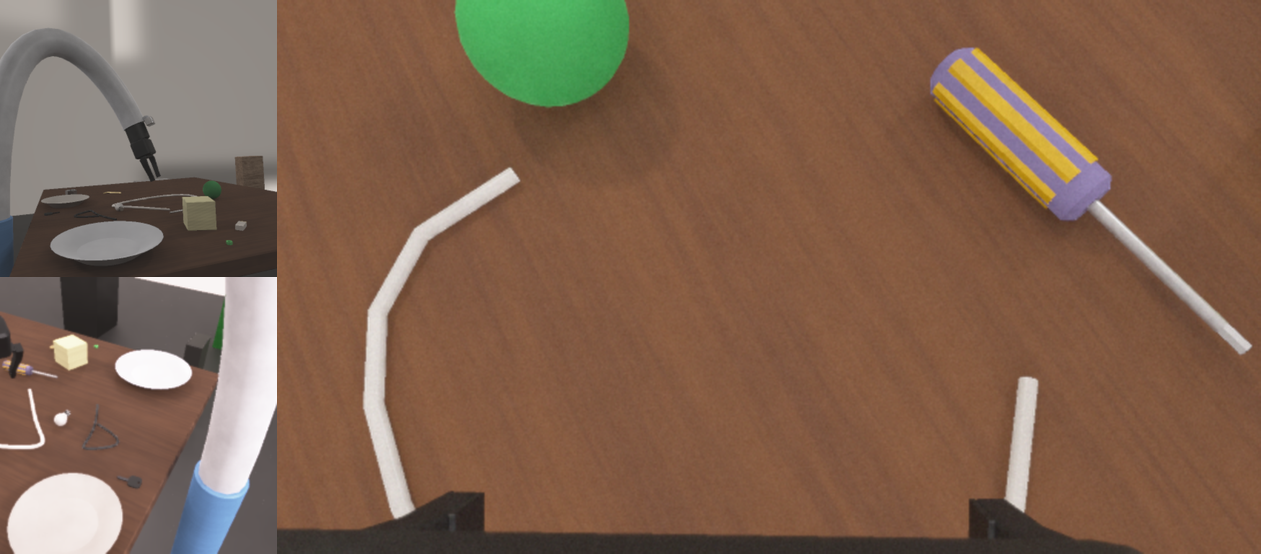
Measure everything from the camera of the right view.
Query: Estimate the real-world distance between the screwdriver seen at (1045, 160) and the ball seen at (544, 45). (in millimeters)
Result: The distance is about 173 millimeters.
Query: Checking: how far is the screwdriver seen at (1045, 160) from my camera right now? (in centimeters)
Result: About 25.6 centimeters from the camera.
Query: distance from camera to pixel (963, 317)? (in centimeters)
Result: Looks like 25.9 centimeters.
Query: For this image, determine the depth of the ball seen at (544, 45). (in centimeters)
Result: It's about 24.3 centimeters away.
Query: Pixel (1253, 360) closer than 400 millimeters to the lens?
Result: yep
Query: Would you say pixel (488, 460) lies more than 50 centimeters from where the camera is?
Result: nope
